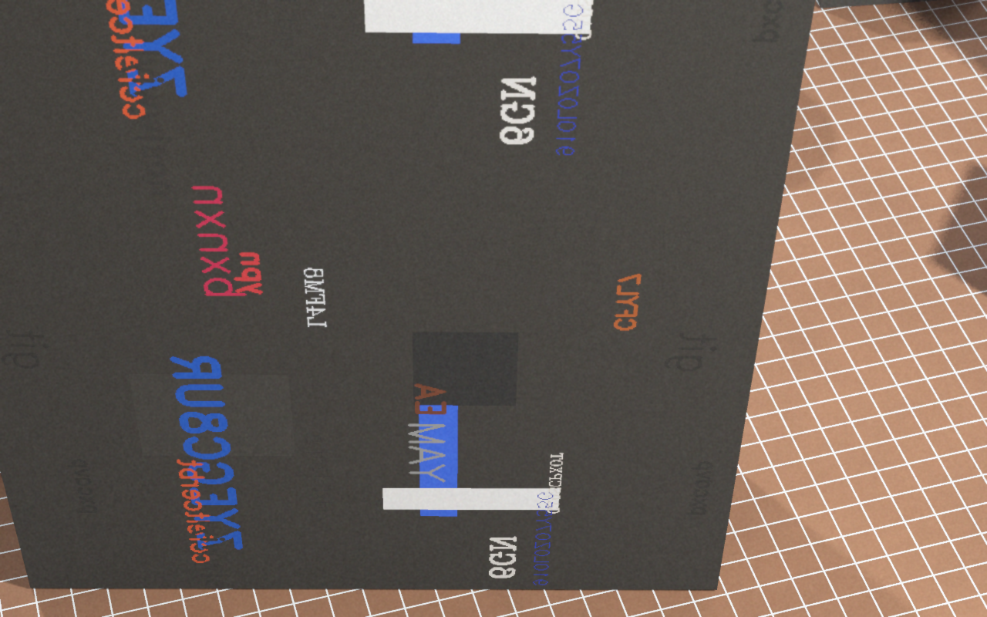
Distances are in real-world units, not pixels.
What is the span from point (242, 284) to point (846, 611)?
221mm

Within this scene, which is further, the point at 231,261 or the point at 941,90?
the point at 941,90

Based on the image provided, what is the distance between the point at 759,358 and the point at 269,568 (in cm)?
18.6

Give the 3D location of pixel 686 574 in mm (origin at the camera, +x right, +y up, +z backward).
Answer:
(59, -81, -615)

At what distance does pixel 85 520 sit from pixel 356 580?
0.275 feet

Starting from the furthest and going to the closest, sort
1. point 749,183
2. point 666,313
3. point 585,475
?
point 585,475
point 666,313
point 749,183

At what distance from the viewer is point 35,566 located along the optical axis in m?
0.609

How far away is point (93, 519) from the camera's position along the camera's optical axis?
1.945 ft

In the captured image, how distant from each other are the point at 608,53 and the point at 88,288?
15.2 centimetres

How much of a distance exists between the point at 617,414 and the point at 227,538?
126 mm

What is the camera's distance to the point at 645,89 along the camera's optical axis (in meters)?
0.474

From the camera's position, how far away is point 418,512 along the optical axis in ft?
1.941

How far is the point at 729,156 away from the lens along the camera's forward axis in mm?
490

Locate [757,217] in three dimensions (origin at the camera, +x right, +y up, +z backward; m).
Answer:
(0.066, 0.023, -0.505)

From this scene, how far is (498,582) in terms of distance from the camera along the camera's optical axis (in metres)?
0.618

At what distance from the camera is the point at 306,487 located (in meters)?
0.583

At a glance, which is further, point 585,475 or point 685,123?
point 585,475

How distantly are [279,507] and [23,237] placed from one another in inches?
4.90

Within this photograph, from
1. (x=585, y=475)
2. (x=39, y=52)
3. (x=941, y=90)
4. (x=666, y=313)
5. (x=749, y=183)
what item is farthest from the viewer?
(x=941, y=90)

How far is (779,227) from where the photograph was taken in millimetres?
732

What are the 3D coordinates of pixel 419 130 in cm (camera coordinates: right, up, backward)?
(-1.8, 4.2, -48.3)

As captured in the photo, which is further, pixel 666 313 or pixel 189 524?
pixel 189 524

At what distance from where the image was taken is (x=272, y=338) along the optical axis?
53.6cm
